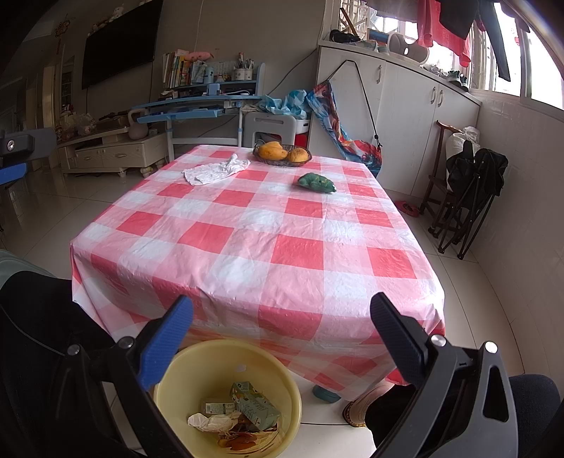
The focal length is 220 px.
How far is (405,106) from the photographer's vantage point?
100.2 cm

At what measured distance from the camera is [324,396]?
416 mm

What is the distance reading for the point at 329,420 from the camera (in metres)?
0.382

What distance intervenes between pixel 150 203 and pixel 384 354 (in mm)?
402

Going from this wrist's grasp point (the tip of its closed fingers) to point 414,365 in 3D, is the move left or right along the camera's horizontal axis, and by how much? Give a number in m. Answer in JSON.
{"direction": "right", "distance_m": 0.049}

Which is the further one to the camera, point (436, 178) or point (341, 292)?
point (436, 178)

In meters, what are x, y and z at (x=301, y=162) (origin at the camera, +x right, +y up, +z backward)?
(0.045, 0.168, -0.476)

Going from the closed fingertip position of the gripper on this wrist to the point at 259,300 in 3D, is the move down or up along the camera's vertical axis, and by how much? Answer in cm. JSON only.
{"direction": "down", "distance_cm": 2.0}

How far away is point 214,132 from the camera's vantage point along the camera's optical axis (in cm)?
147.2

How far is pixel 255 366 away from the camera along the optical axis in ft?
1.111

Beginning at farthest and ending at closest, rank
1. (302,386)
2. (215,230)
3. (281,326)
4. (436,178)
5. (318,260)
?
(436,178) > (302,386) > (215,230) > (318,260) > (281,326)

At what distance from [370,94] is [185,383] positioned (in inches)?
58.81

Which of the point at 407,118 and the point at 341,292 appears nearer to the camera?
the point at 341,292

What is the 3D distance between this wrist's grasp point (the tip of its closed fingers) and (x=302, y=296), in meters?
0.066

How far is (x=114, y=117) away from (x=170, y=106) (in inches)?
28.60

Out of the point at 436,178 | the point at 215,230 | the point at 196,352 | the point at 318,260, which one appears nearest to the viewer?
the point at 318,260

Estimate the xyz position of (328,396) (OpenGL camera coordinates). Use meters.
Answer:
(0.113, -0.384, -0.408)

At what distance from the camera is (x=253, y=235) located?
10.30 inches

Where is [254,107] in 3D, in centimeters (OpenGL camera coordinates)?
(-17.2, 82.2, -119.9)

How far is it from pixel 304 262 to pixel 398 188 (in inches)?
55.24

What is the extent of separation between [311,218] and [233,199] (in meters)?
0.125

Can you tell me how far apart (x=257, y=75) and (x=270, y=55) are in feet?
0.709

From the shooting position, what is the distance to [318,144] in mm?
1254

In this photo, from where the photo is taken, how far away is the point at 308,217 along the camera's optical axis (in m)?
0.307

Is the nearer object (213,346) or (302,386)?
(213,346)

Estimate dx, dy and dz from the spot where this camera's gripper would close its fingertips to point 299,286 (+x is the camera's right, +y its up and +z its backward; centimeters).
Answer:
(1.5, -1.0, -7.1)

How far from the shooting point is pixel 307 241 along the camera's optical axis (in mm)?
260
